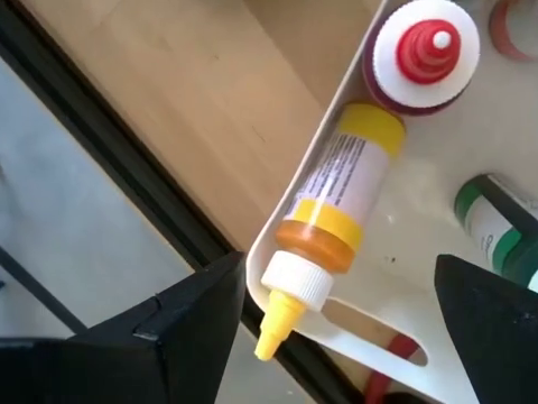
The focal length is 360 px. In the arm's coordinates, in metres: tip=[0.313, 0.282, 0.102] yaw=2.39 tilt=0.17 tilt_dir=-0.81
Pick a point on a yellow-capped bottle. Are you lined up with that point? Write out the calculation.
Yellow-capped bottle: pixel (333, 200)
Going straight down, the gripper lands at: (347, 226)
Gap right in the image ~ -0.006 m
Gap up in the image ~ 0.008 m
Image right, in the arm's axes = (cos(yaw), sin(yaw)) = (cos(2.39), sin(2.39)) = (-0.731, 0.683)
Image up, in the arm's axes = (-sin(yaw), cos(yaw)) = (-0.683, -0.731)
Move = gap right * image right + gap up * image up = -0.006 * (-0.731, 0.683) + 0.008 * (-0.683, -0.731) = (-0.001, -0.010) m
Goal = tip + move = (0.313, 0.282) + (-0.001, -0.010) = (0.312, 0.272) m
Distance to move = sqrt((-0.001)**2 + (-0.010)**2) = 0.010 m
Lined up (within 0.02 m)? 0.010 < 0.02, so yes
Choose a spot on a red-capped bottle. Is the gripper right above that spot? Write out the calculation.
Red-capped bottle: pixel (425, 54)
Going straight down, the gripper lands at: (347, 226)
Gap right in the image ~ 0.020 m
Gap up in the image ~ 0.059 m
Image right, in the arm's axes = (cos(yaw), sin(yaw)) = (cos(2.39), sin(2.39)) = (-0.731, 0.683)
Image up, in the arm's axes = (-sin(yaw), cos(yaw)) = (-0.683, -0.731)
Move = gap right * image right + gap up * image up = 0.020 * (-0.731, 0.683) + 0.059 * (-0.683, -0.731) = (-0.055, -0.029) m
Goal = tip + move = (0.313, 0.282) + (-0.055, -0.029) = (0.258, 0.253) m
Distance to move = sqrt((-0.055)**2 + (-0.029)**2) = 0.062 m
Lined up (within 0.02 m)? 0.062 >= 0.02, so no
